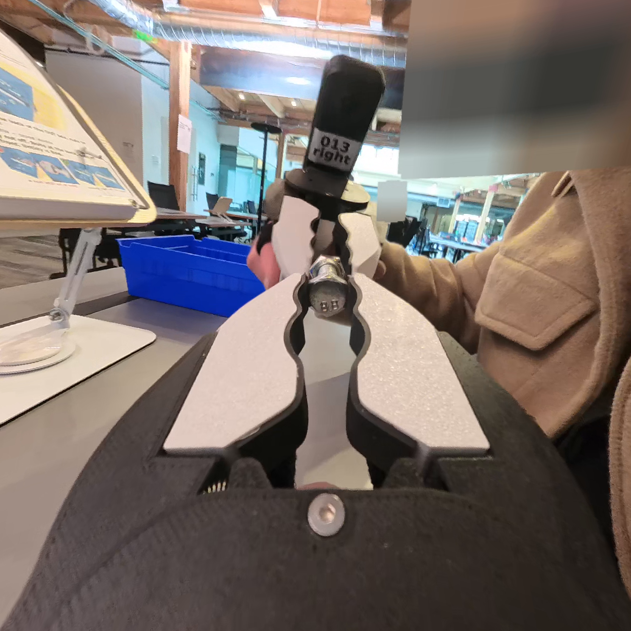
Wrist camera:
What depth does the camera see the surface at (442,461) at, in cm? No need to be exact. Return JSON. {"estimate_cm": 6}
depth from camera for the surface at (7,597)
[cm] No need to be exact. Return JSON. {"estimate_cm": 16}
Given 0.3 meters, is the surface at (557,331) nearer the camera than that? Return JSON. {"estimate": true}
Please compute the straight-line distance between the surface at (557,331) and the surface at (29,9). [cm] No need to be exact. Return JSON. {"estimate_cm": 674}
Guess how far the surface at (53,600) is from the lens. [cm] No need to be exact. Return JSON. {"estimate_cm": 5}
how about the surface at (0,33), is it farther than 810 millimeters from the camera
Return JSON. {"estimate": false}
